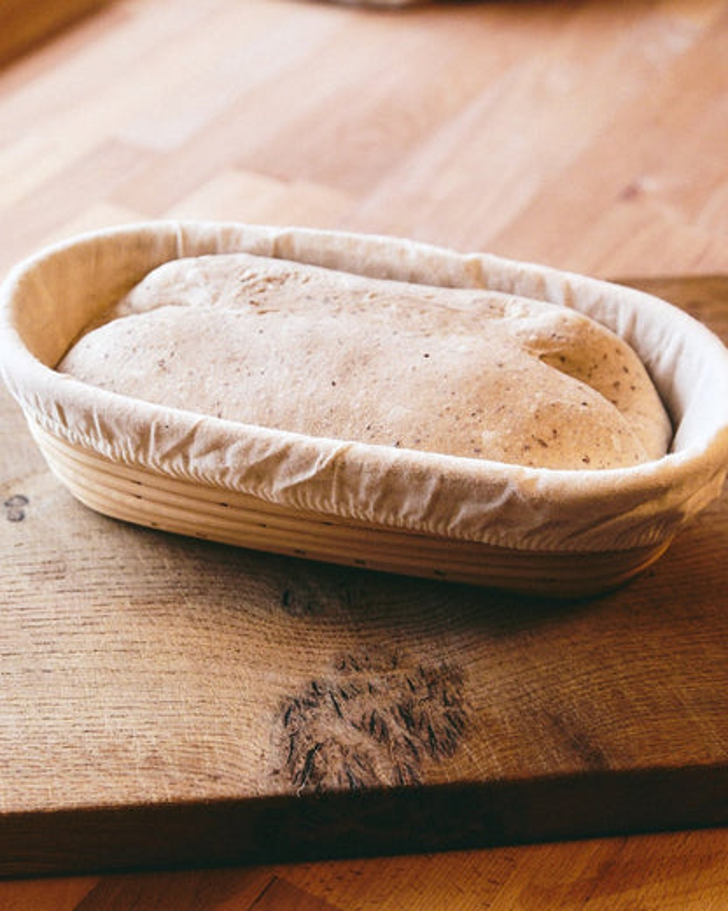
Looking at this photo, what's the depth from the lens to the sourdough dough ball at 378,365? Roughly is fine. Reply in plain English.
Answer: Somewhere near 25 inches.
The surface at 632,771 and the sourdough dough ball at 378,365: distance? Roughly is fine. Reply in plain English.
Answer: They're about 7 inches apart.
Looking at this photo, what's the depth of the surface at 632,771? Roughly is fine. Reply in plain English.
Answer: Its depth is about 23 inches.
